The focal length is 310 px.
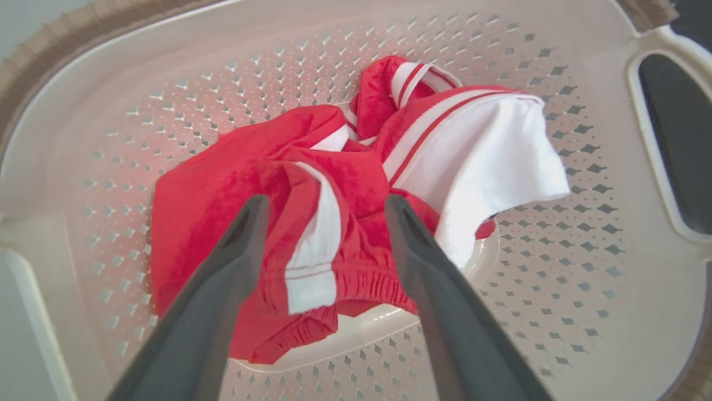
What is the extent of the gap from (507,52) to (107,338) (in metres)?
0.26

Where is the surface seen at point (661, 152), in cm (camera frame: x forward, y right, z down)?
(16.1, 15.8, -2.5)

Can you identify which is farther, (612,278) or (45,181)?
(612,278)

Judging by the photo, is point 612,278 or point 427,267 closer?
point 427,267

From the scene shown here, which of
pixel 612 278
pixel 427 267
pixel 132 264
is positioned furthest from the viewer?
pixel 612 278

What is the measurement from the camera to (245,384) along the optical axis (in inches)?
8.66

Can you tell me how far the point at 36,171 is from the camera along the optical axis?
9.9 centimetres

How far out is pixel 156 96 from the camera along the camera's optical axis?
0.14m

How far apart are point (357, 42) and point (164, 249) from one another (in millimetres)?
153

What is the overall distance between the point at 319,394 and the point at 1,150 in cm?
21.4

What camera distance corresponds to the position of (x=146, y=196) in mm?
163

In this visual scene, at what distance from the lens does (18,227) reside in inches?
3.75

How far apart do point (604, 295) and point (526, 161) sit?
0.356 feet

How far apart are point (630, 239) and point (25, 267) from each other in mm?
287

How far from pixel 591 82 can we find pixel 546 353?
16.0 centimetres

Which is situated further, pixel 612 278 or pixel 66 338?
pixel 612 278

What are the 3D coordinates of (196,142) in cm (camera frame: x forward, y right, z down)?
(18.5, -9.8, -3.6)

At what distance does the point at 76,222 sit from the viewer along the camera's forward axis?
0.386 ft

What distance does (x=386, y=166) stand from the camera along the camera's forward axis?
0.21 metres

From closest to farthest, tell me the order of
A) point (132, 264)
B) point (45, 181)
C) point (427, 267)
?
1. point (427, 267)
2. point (45, 181)
3. point (132, 264)

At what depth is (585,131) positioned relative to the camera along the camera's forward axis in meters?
0.19

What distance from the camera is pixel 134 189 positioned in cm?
15.2

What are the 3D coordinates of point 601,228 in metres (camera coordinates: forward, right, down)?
(0.202, 0.155, 0.018)
